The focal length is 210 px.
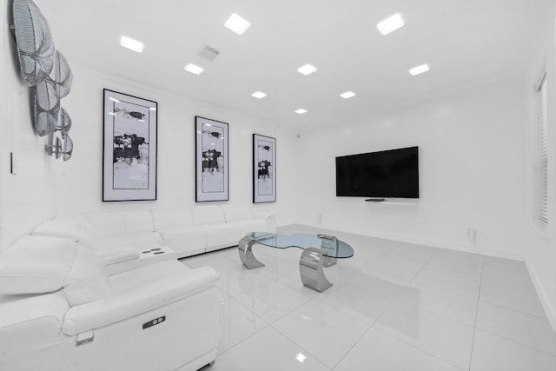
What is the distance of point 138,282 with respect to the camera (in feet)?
5.73

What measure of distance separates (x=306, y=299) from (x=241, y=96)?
3.90 m

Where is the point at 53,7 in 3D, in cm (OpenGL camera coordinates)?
(-234, 185, -220)

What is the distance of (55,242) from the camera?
4.52 ft

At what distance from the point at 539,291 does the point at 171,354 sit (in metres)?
3.65

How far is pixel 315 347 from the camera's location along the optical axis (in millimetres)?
1572

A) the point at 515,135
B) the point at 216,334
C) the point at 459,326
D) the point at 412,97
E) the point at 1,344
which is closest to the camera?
the point at 1,344

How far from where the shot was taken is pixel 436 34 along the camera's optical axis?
2568 mm

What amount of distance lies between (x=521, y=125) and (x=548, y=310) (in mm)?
2985

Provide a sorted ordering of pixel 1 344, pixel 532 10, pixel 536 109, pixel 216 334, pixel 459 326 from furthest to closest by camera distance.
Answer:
pixel 536 109 → pixel 532 10 → pixel 459 326 → pixel 216 334 → pixel 1 344

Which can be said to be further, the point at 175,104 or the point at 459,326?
the point at 175,104

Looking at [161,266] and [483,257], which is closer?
[161,266]

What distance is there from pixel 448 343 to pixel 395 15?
10.2ft

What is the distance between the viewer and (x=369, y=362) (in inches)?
56.8

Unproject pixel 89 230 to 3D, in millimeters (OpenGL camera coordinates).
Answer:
(-2138, -511, -2393)

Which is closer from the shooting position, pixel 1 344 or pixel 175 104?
pixel 1 344

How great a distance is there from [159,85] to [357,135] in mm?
4610

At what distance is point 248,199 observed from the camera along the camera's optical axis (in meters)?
5.59

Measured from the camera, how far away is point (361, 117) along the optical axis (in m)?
5.45

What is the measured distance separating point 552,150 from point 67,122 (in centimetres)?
500

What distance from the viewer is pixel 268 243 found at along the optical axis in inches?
118

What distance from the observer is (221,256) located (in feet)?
12.1

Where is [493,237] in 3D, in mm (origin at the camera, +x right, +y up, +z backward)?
(3741, -907, -3680)
